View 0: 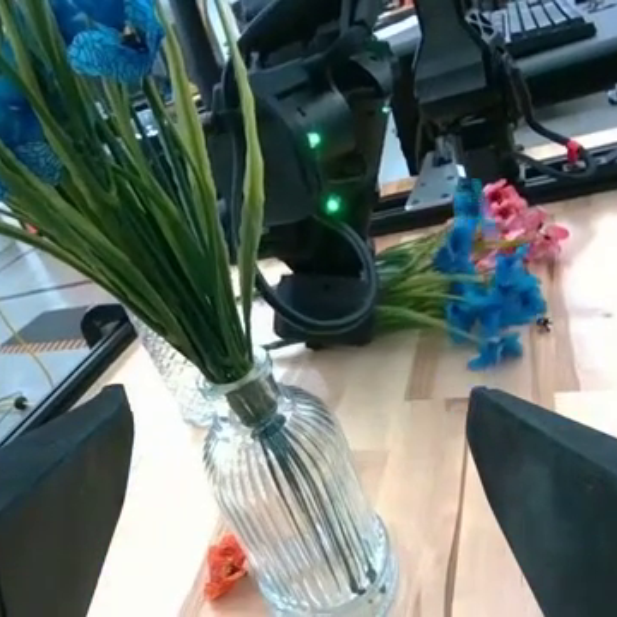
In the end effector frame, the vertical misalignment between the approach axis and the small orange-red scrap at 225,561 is 16 centimetres down.
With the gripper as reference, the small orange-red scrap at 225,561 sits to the left.
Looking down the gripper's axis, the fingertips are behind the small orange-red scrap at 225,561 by 13 centimetres.
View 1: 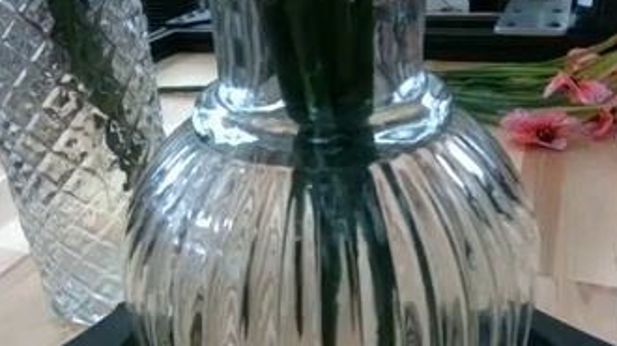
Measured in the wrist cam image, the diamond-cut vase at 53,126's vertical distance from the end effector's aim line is 2 centimetres up.
